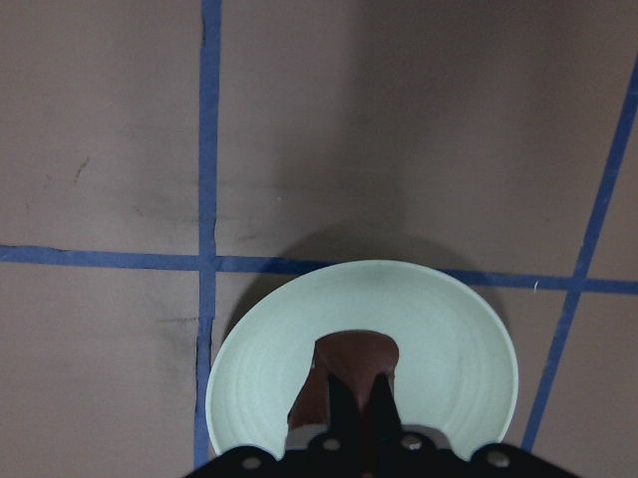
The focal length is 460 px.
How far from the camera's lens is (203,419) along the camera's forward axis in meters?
0.315

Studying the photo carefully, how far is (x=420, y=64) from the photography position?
253mm

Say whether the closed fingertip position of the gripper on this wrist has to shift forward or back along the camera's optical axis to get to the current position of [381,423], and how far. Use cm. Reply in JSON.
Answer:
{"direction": "back", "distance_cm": 3.4}

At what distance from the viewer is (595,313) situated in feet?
1.032

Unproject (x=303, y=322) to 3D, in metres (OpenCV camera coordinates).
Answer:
(-0.013, 0.054, 0.294)

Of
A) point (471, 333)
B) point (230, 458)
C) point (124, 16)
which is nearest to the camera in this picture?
point (230, 458)

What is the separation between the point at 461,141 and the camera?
0.268 meters

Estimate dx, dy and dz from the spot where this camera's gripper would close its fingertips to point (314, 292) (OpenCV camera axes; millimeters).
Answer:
(-17, -25, 122)

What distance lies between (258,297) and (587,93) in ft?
0.752

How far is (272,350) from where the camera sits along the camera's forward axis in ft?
0.978

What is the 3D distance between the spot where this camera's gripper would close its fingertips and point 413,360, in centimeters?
16.0

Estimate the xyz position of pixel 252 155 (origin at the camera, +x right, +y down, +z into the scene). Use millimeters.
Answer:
(-40, -47, 261)

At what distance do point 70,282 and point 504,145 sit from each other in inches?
10.67

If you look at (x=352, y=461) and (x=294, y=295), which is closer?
(x=352, y=461)

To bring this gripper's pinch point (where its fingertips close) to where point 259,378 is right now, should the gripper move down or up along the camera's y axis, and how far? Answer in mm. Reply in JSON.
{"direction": "down", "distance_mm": 34}

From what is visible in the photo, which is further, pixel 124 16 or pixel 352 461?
pixel 124 16

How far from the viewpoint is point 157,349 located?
0.295 metres

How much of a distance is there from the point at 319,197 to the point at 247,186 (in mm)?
42

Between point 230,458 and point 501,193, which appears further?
point 501,193

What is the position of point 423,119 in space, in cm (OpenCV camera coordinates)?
(5.7, -6.7, 26.3)

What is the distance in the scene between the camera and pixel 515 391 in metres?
0.297

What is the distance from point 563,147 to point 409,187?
0.095 metres

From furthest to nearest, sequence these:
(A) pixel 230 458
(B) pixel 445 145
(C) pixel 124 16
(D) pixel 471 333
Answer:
1. (D) pixel 471 333
2. (B) pixel 445 145
3. (C) pixel 124 16
4. (A) pixel 230 458

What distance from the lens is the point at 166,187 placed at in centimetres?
26.3

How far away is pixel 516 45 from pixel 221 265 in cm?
21.0

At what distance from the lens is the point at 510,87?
0.261 metres

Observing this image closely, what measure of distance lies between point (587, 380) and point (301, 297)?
221mm
